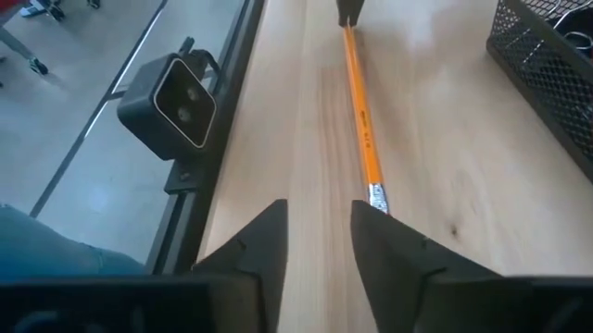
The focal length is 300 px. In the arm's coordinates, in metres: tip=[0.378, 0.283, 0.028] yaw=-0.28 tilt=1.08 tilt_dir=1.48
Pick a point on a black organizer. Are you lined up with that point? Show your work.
Black organizer: at (544, 58)
Spot straight below the gripper: (345, 252)
Error right in the image: about 0.104 m
Error up in the image: about 0.068 m
Image right, in the arm's axes = (cos(yaw), sin(yaw)) = (cos(-0.28), sin(-0.28)) = (0.961, -0.276)
Image up, in the arm's axes = (-sin(yaw), cos(yaw)) = (0.276, 0.961)
Move = error right * image right + error up * image up = 0.104 * (0.961, -0.276) + 0.068 * (0.276, 0.961) = (0.119, 0.037) m
Goal = tip + move = (0.378, 0.283) + (0.119, 0.037) = (0.497, 0.320) m
Length of the move = sqrt(0.119^2 + 0.037^2) = 0.125 m
Lined up (within 0.02 m)? 0.125 >= 0.02, so no
